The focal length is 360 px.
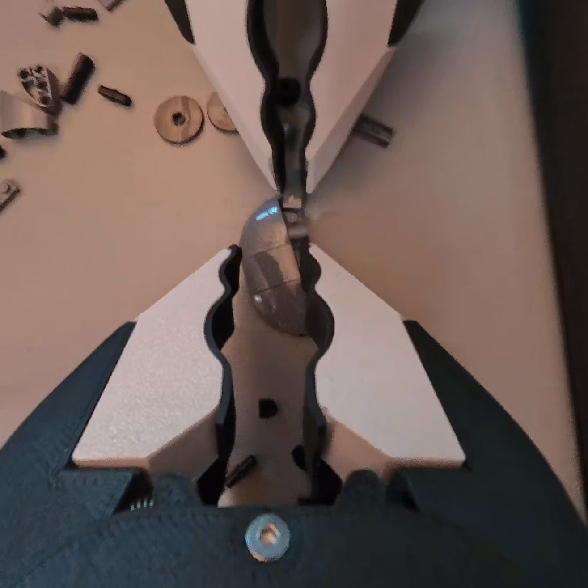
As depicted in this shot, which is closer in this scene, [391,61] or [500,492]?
[500,492]

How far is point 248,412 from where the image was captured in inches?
6.46

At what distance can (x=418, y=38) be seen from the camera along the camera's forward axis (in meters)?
0.18

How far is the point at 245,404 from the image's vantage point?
0.16 m

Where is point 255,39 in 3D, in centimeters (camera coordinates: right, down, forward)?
(-1.2, -8.0, 11.1)

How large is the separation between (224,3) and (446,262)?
13.1 cm

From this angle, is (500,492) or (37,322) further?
(37,322)

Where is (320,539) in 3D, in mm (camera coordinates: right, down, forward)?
(3, 33, 50)

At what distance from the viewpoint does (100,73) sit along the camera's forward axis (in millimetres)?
176

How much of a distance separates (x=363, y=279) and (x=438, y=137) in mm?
76

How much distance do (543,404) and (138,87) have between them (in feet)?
0.79

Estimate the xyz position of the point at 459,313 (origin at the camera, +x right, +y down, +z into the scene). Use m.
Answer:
(0.074, 0.009, 0.166)

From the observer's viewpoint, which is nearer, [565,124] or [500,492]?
[500,492]

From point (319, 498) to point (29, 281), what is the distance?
170 mm

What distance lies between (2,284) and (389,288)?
187 mm

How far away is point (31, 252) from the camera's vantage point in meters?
0.17

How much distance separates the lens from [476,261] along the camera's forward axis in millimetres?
168

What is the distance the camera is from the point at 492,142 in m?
0.17

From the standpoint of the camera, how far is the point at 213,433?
0.07 m

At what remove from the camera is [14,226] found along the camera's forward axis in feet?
0.56

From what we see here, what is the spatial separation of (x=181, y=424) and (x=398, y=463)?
4.0 centimetres
